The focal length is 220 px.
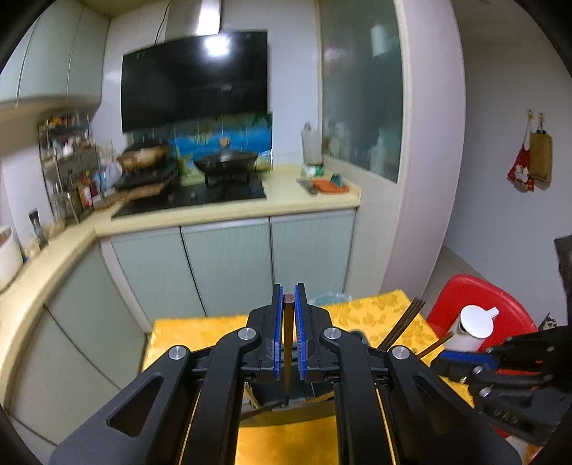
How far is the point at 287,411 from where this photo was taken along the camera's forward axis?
220mm

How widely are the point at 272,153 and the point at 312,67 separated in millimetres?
629

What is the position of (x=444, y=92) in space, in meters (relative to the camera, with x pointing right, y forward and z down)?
(0.539, 0.474, -0.494)

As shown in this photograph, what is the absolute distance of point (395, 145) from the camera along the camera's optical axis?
24.33 inches

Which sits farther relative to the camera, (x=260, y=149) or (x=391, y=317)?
(x=260, y=149)

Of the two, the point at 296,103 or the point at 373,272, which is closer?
the point at 373,272

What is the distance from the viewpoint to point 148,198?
944 mm

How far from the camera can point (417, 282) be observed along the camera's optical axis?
0.86m

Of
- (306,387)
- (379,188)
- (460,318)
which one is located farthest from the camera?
(379,188)

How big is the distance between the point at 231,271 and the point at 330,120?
960 millimetres

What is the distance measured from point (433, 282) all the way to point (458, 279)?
1063 mm

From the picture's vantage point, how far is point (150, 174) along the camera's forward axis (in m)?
0.82

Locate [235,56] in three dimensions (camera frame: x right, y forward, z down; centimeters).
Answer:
(-26.2, 84.5, -95.3)

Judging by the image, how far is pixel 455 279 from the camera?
1.986ft

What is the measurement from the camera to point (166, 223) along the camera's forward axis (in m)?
0.78

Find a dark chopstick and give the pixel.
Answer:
(287, 351)

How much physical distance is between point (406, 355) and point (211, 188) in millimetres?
1093

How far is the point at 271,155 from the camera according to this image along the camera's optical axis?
128.7cm
